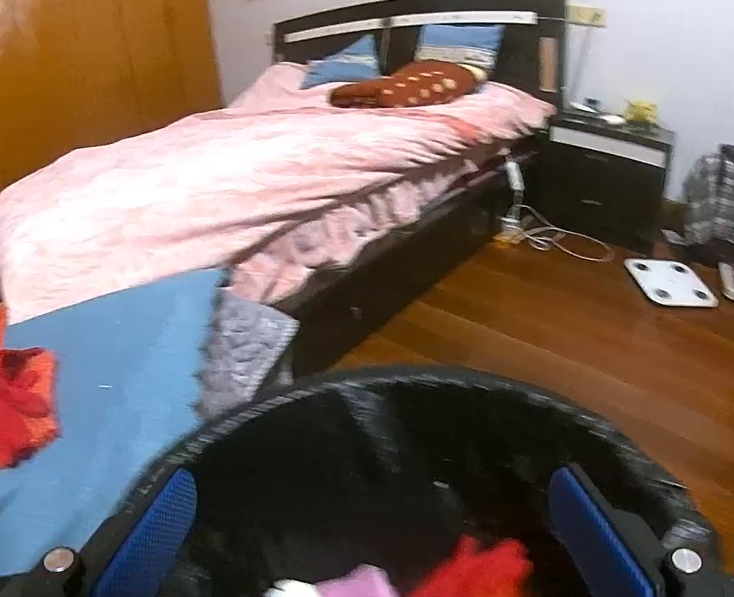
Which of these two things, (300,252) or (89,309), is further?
(300,252)

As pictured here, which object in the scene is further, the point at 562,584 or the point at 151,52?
the point at 151,52

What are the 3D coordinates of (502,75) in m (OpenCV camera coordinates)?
(0.599, -1.020, 1.730)

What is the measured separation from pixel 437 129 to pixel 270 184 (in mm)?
562

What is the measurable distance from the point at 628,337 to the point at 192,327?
1120mm

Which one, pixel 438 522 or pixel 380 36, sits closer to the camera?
pixel 438 522

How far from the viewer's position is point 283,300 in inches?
35.63

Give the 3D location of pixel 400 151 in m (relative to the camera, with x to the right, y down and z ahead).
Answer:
(0.083, -0.377, 1.075)

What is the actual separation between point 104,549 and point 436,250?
127.0 cm

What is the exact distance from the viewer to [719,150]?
49.26 inches

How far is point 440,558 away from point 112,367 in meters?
0.346

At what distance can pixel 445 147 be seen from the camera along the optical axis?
3.872 ft

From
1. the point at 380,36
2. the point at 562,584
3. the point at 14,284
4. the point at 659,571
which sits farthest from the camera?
the point at 380,36

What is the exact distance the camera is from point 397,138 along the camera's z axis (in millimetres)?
1089

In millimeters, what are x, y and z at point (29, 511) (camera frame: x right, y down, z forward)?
(-264, 154, 232)

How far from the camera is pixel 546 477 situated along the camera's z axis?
10.15 inches

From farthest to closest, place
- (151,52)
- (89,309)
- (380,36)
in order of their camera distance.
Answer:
(151,52) > (380,36) > (89,309)

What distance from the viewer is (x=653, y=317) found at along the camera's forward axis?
3.702 feet

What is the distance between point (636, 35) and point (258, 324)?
1.872m

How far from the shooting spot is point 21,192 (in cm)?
123.0

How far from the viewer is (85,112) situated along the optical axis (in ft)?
8.065

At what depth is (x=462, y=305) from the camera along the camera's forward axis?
1269 mm

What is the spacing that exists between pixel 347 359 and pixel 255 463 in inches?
32.62
